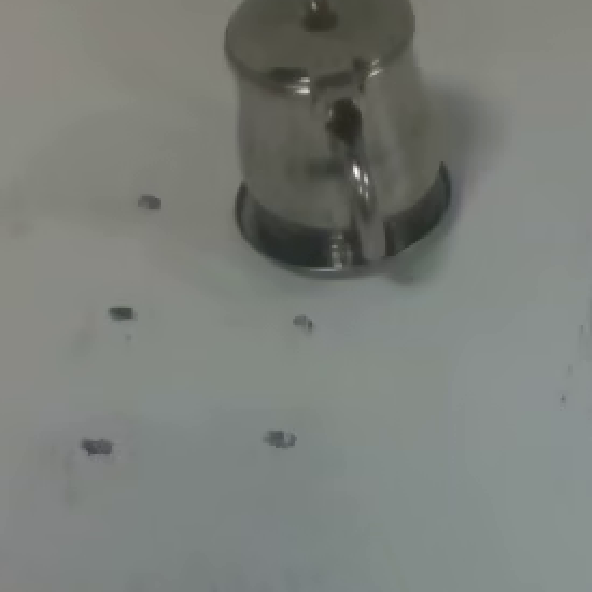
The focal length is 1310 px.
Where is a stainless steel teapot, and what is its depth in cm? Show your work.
Pixel: (347, 184)
Edges: (240, 123), (431, 111)
Size in the image = sqrt((431 - 240)**2 + (123 - 111)**2) = 191 px
Actual size ~ 7.5 cm
Depth = focal length * actual size / size in the image = 1310 * 7.5 / 191 = 51.4 cm
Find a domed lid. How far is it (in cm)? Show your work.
Pixel: (319, 26)
Edges: (229, 25), (414, 25)
Size in the image = 414 - 229 = 185 px
Actual size ~ 7.0 cm
Depth = focal length * actual size / size in the image = 1310 * 7.0 / 185 = 49.6 cm
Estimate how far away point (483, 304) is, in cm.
52.6
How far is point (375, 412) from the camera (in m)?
0.495
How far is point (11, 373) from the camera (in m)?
0.526
